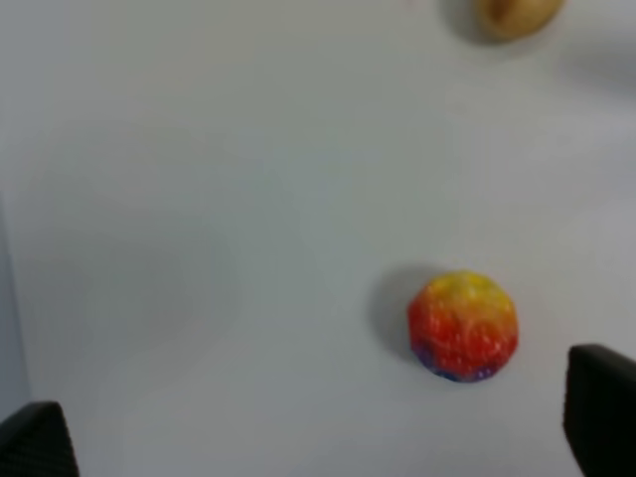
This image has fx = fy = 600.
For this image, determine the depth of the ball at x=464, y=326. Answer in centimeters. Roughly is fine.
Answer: 36 cm or so.
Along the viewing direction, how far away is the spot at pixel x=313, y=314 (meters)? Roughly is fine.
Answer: Maybe 0.42 m.
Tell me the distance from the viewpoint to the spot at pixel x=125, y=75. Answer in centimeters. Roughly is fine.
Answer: 50 cm from the camera.
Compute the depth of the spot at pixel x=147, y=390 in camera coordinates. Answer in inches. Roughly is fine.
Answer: Roughly 18 in from the viewpoint.
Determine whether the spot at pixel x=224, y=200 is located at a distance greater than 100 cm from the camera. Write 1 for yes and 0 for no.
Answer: 0
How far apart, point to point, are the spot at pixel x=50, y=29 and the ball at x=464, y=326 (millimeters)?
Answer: Somewhere around 426 mm.
